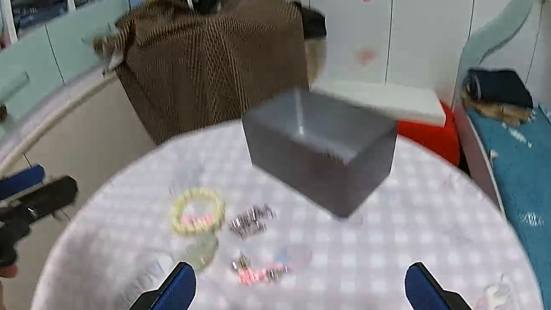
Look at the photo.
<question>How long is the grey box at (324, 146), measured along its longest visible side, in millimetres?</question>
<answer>Approximately 157 mm.</answer>
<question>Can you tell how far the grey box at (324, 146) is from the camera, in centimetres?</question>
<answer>Approximately 21.4 cm.</answer>
